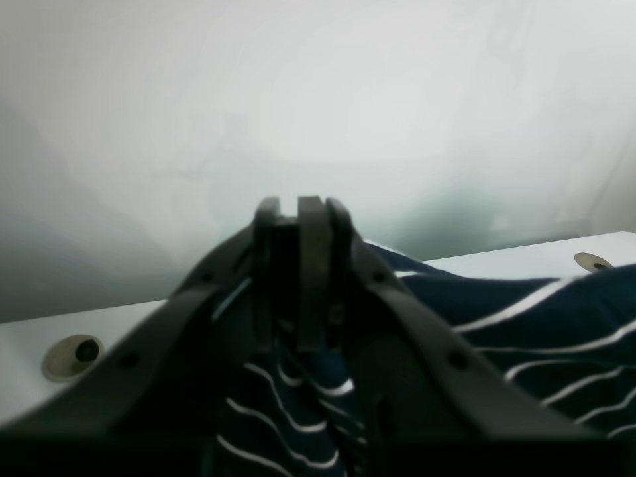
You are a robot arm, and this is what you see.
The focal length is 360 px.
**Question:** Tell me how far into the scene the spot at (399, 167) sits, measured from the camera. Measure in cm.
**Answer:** 59.9 cm.

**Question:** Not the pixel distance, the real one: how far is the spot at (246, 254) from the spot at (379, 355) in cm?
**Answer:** 4.2 cm.

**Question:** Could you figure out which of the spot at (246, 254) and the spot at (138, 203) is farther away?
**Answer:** The spot at (138, 203).

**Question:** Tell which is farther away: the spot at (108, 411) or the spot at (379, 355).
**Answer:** The spot at (379, 355).

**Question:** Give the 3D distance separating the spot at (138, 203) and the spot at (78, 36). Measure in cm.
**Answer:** 20.8 cm.

